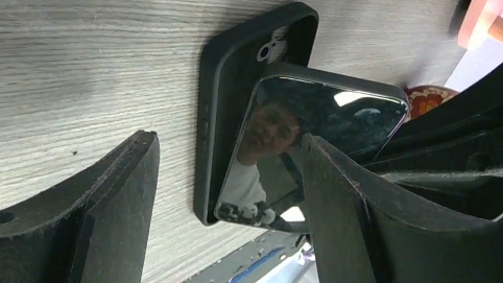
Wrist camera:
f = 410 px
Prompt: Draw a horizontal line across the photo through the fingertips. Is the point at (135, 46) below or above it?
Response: Above.

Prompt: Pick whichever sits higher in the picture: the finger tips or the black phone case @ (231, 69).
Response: The black phone case @ (231, 69).

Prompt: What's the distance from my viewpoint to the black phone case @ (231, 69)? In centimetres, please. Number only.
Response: 18.9

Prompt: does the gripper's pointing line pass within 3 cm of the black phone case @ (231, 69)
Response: Yes.

